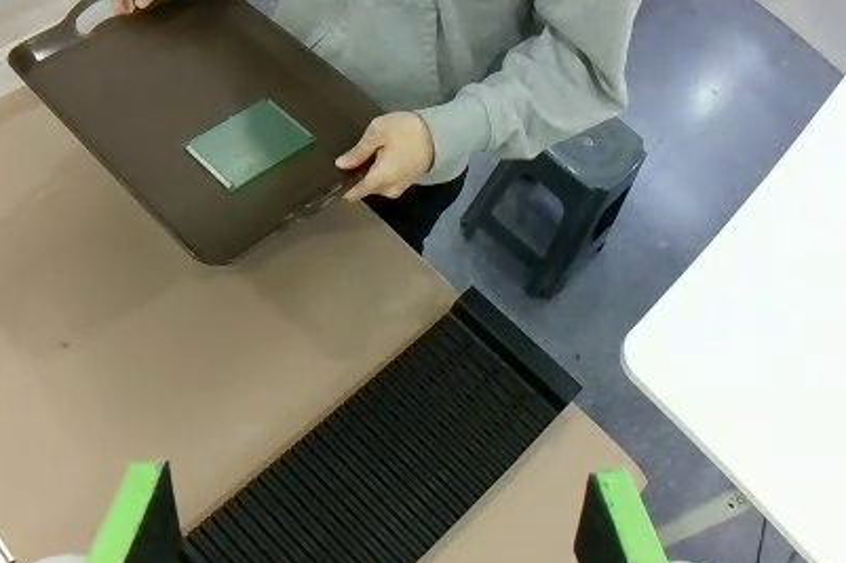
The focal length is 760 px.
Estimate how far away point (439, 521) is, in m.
0.763
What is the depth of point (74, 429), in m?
0.778
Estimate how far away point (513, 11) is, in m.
0.818
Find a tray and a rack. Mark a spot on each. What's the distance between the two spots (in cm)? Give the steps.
Tray: at (146, 64), depth: about 83.2 cm
Rack: at (378, 494), depth: about 77.2 cm
Offset across the image: about 54.2 cm
Depth offset = 83.2 - 77.2 = 6.0 cm
Total distance = sqrt(offset across the image^2 + depth offset^2) = sqrt(54.2^2 + 6.0^2) = 54.5 cm
